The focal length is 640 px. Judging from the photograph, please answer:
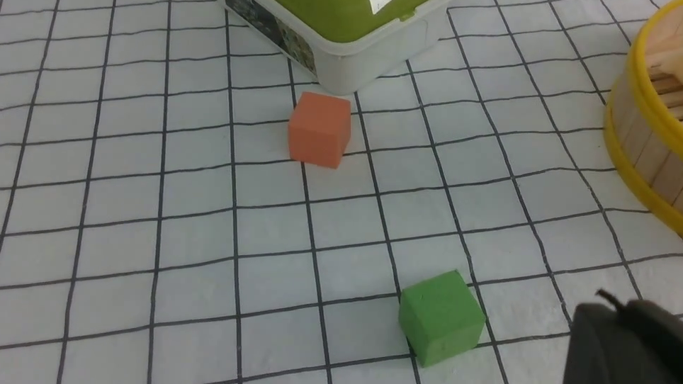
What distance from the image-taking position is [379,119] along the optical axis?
18.95 inches

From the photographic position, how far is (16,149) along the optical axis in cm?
46.0

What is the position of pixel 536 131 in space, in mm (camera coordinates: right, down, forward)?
(146, -45, 474)

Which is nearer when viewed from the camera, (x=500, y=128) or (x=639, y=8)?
(x=500, y=128)

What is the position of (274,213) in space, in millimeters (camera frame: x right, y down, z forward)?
(-44, 14, 424)

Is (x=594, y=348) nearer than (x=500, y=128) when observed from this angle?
Yes

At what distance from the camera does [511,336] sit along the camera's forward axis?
0.37 m

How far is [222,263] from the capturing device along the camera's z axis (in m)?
0.40

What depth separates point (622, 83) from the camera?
43.7 cm

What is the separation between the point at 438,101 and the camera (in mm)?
493

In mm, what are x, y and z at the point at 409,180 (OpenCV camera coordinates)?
(48, -8, 443)

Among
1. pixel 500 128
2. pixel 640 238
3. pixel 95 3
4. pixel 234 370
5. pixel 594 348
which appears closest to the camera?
pixel 594 348

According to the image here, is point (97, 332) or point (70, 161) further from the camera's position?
point (70, 161)

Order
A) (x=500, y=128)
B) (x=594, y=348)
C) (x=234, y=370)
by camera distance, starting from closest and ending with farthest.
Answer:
(x=594, y=348), (x=234, y=370), (x=500, y=128)

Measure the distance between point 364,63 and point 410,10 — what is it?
5.0 cm

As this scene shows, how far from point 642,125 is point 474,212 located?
0.12m

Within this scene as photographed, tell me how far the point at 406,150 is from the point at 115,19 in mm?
286

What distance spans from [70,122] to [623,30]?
0.46 metres

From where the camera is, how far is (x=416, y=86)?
1.656ft

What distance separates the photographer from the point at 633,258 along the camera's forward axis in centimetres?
40.3

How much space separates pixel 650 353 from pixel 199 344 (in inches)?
11.98

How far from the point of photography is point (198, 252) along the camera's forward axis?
1.325 feet

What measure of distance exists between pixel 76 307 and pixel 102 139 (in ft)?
0.45
